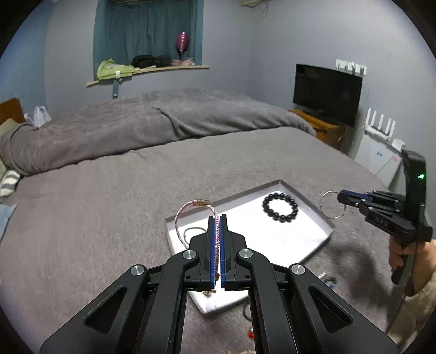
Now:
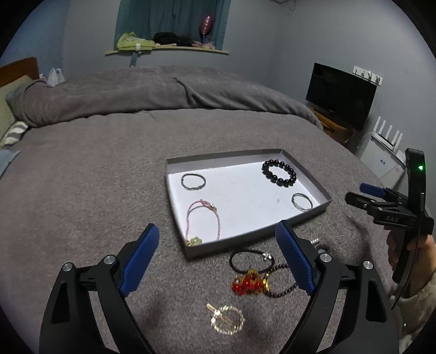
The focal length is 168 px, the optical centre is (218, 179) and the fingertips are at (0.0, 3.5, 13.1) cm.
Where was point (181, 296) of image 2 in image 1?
[205, 349]
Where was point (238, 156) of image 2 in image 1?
[236, 198]
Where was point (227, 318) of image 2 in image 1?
out of view
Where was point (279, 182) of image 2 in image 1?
[281, 218]
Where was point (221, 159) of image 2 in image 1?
[220, 206]
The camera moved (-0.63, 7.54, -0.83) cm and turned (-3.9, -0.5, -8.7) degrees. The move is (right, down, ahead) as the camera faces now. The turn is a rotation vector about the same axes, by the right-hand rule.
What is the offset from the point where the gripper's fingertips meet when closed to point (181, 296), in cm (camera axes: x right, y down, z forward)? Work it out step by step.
Match in image 1: (205, 349)
Lens distortion: too large to triangulate
Depth ≈ 16.4 cm
Right of the camera ≈ -4.5 cm
Down from the camera ≈ 14.1 cm
From the fingertips = (right, down, depth) − fingertips = (-4.5, 14.1, 16.4) − (0.0, 3.5, 13.1) = (-4.5, 10.6, 3.3) cm
Between the fingers? no
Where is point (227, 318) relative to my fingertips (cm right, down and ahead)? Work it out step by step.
Match in image 1: out of view, so can't triangulate
Depth ≈ 14.4 cm
Right of the camera ≈ 1.1 cm
Down from the camera ≈ 16.0 cm
From the fingertips = (right, down, depth) − fingertips = (1.1, 16.0, 14.4) − (0.0, 3.5, 13.1) = (1.1, 12.5, 1.3) cm
Between the fingers? no
